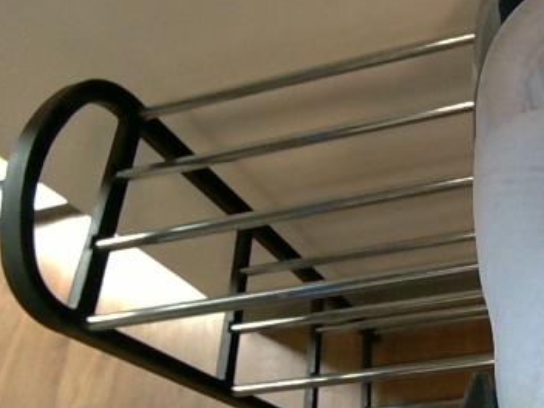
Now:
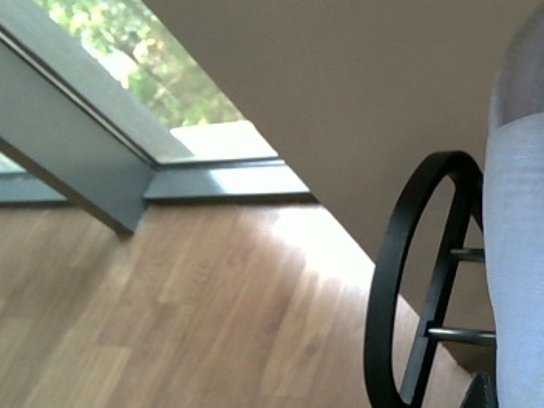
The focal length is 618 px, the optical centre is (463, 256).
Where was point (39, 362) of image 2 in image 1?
out of view
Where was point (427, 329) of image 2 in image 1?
[92, 245]
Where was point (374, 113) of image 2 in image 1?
[26, 66]
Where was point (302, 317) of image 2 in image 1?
hidden
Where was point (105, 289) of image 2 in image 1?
out of view
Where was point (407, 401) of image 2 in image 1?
[74, 307]
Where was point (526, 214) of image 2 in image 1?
moved
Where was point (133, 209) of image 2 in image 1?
out of view
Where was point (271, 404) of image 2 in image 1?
out of view
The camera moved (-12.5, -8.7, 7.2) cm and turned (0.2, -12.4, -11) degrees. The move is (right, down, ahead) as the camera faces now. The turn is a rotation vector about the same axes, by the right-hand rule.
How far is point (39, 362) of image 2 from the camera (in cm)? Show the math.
Same point in image 1: out of view, so can't triangulate
Depth by eye ≈ 128.9 cm
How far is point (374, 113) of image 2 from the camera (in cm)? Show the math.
Same point in image 1: (26, 66)
Lens distortion: too large to triangulate
Depth by eye ≈ 43.4 cm
